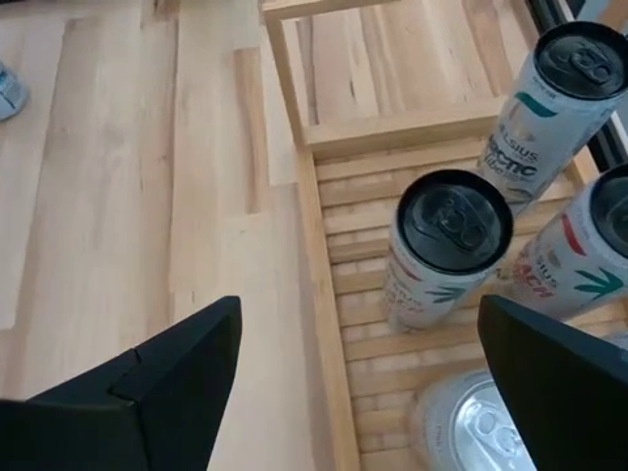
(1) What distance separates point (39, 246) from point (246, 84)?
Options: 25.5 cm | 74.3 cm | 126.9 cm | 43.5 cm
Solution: 25.5 cm
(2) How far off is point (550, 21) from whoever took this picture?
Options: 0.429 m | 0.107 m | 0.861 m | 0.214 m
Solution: 0.429 m
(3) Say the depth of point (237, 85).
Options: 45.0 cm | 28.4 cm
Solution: 45.0 cm
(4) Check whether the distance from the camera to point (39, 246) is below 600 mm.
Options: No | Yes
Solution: Yes
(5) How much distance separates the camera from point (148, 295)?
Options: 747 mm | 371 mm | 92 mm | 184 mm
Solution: 371 mm
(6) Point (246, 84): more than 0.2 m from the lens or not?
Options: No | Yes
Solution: Yes
